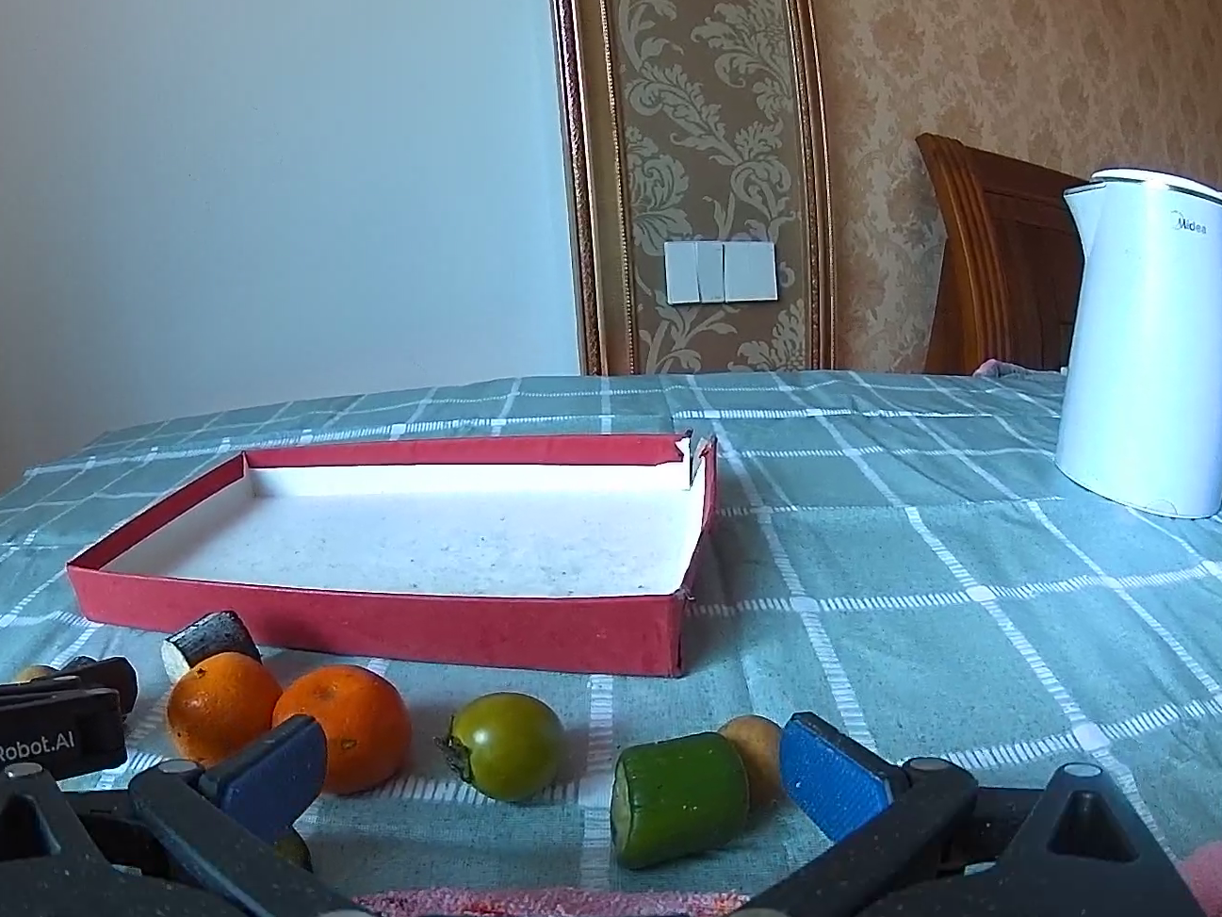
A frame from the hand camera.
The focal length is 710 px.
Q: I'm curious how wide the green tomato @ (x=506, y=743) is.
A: Approximately 34 mm
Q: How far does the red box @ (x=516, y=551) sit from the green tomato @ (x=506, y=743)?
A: Approximately 175 mm
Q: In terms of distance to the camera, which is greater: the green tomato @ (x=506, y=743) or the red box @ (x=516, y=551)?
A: The red box
